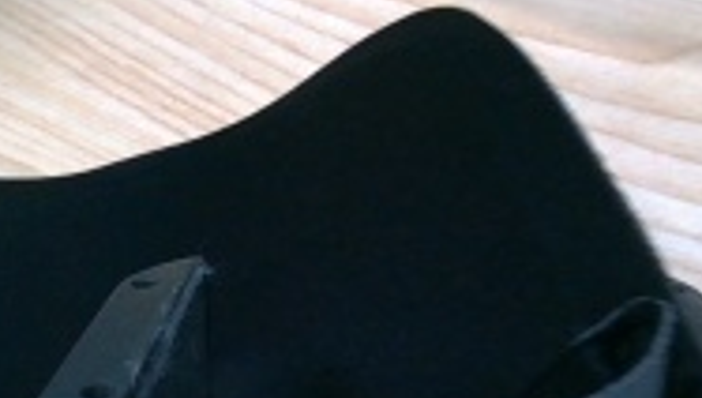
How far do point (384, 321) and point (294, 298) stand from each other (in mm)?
23

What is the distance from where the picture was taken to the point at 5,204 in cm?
20.6

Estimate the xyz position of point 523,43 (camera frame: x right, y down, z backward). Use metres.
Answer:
(0.042, -0.038, -0.208)

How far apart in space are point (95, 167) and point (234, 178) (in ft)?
0.143

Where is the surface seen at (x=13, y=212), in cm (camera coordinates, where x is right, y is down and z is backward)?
(-8.5, 0.4, -20.4)

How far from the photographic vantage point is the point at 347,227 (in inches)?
6.84

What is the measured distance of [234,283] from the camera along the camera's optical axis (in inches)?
7.07

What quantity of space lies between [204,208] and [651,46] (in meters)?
0.111

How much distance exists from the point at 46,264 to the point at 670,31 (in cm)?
15.8

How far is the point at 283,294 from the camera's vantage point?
0.173 m

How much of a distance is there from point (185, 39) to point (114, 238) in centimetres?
7.4

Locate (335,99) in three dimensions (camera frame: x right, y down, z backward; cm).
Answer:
(-0.4, -2.2, -19.3)

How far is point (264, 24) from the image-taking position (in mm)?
239

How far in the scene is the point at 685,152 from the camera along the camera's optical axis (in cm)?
17.5

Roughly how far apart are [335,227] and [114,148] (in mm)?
76

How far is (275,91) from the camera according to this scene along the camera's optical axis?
21.8 centimetres

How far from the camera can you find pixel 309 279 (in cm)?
17.2

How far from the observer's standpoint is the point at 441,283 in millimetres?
153
